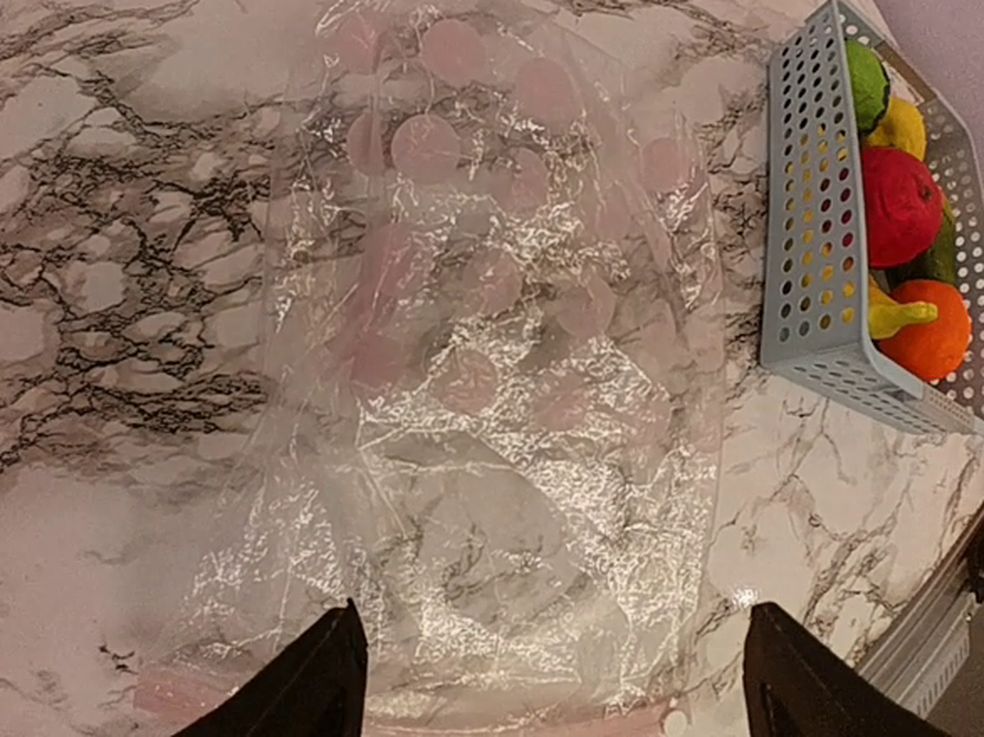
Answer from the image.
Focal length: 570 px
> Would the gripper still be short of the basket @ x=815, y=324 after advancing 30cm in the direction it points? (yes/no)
No
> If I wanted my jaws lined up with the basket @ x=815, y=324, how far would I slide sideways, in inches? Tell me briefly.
The lateral move that lines the hand up with the basket @ x=815, y=324 is 5.5in right.
